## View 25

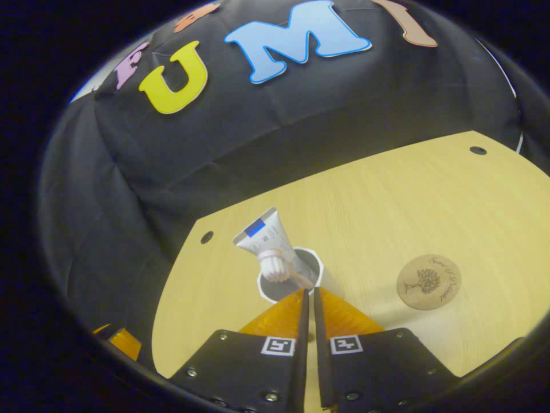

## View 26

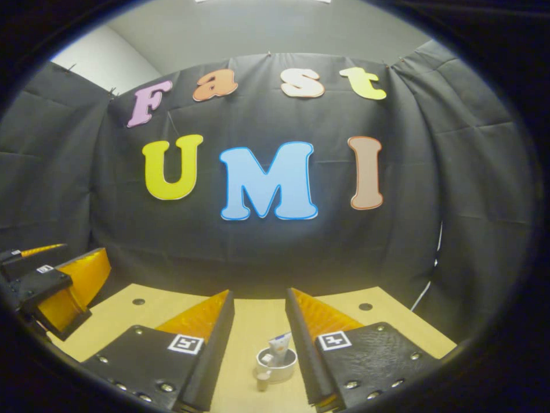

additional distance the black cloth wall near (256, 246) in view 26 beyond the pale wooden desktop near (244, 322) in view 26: 0.183 meters
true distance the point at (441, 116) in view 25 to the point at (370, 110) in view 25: 0.261 meters
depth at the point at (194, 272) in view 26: 0.668 meters
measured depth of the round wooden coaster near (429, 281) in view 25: 0.158 meters
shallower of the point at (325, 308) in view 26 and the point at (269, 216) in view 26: the point at (325, 308) in view 26
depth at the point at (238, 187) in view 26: 0.650 meters
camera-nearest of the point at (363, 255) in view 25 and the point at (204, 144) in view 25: the point at (363, 255) in view 25
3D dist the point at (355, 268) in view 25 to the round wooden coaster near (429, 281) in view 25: 0.118 meters
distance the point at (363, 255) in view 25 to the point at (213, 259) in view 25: 0.365 meters
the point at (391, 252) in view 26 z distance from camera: 0.686 meters
